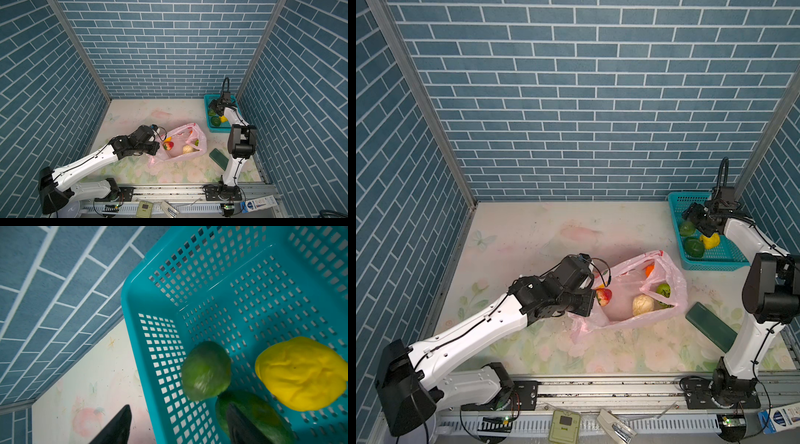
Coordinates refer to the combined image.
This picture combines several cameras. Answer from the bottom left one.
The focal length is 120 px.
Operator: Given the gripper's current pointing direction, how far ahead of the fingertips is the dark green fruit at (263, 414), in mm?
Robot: 19 millimetres.
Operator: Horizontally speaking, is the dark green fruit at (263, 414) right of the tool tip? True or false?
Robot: True.
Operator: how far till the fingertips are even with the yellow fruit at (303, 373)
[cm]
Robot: 2.4 centimetres.
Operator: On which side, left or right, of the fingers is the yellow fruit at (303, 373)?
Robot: Right.
